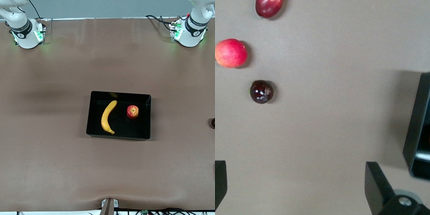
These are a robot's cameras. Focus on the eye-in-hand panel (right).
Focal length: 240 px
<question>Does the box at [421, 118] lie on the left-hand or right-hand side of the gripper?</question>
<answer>Right.</answer>
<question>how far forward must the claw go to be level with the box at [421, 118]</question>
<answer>0.343 m.</answer>
